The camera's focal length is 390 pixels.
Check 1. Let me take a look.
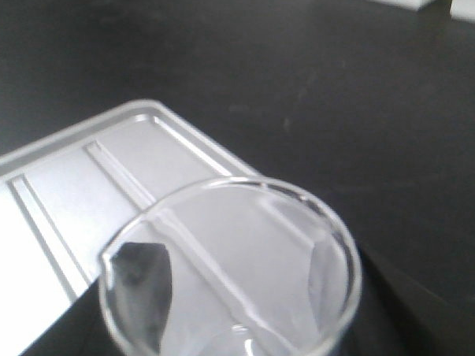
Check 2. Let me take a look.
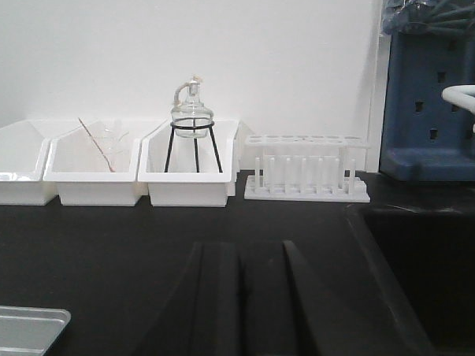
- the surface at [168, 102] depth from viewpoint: 82 cm
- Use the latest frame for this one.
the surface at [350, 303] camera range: 42 cm
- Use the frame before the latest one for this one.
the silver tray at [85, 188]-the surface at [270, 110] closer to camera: the silver tray at [85, 188]
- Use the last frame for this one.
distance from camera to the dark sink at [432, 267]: 65 cm
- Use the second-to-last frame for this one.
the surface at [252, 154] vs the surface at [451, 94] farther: the surface at [451, 94]
